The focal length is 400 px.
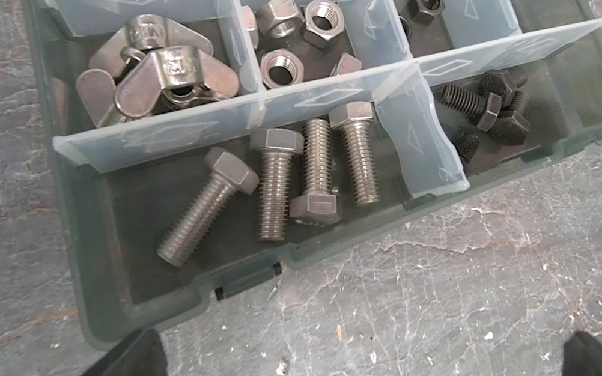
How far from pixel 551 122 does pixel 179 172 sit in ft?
0.80

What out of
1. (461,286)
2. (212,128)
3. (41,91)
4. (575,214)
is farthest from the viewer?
(575,214)

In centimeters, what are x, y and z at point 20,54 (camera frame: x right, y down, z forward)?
(-13.0, -6.0, 20.3)

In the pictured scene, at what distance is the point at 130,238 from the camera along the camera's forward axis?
0.651ft

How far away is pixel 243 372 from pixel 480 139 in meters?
0.18

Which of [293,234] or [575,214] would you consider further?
[575,214]

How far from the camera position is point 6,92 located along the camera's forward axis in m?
0.20

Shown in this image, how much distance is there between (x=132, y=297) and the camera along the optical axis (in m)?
0.20

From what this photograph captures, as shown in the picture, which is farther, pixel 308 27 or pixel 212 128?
pixel 308 27

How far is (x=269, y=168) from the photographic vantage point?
0.656 feet

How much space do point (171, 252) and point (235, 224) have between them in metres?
0.03

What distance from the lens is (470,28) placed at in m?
0.23

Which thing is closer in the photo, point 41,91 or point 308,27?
point 41,91

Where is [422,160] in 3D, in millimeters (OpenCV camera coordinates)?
(63, -14, 201)

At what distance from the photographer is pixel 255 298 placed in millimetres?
209

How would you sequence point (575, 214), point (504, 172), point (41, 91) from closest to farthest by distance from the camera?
point (41, 91) < point (504, 172) < point (575, 214)

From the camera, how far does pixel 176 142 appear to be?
0.19 metres

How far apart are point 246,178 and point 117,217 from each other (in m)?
0.06

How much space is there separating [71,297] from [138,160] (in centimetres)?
5.9

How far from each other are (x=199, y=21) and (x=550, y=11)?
23.1 centimetres

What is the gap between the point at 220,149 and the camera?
0.627ft

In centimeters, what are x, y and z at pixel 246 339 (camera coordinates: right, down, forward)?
(-2.3, 6.4, 20.5)

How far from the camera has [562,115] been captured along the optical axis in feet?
0.85
